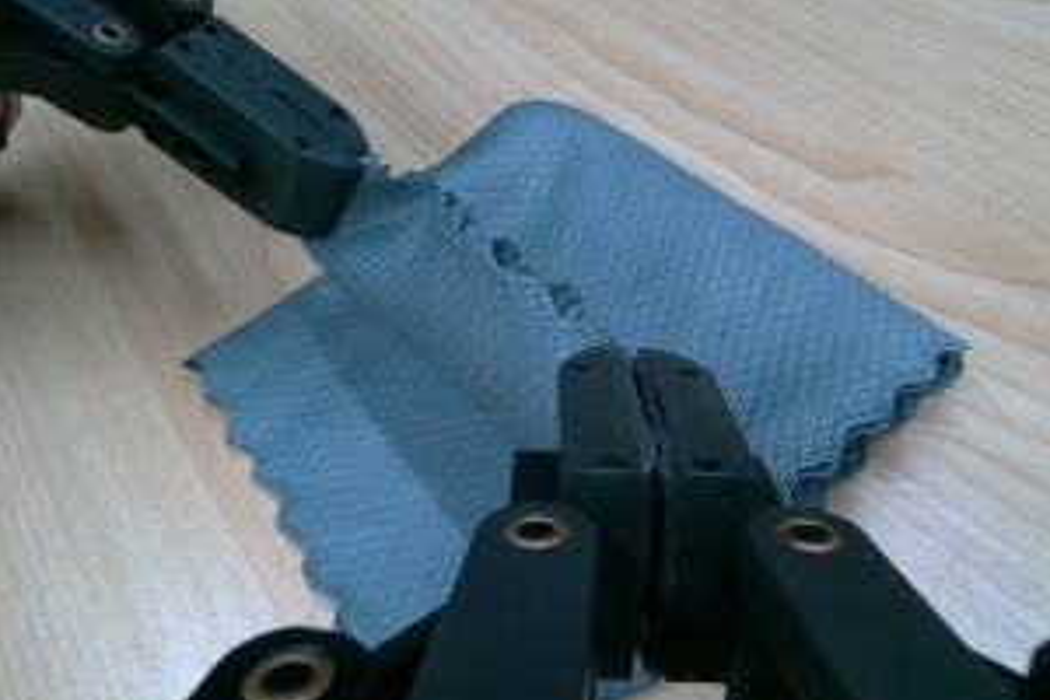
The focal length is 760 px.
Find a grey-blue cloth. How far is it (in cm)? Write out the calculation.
Location: (554, 246)
Edge pixels: (268, 483), (804, 242)
Apparent size = √((804 − 268)² + (483 − 242)²) = 588 px
Real size ≈ 12.4 cm
Depth = focal length × real size ÷ apparent size = 760 × 12.4 ÷ 588 = 16.0 cm
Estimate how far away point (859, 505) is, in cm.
13.6
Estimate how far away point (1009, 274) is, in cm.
16.7
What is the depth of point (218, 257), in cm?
20.4
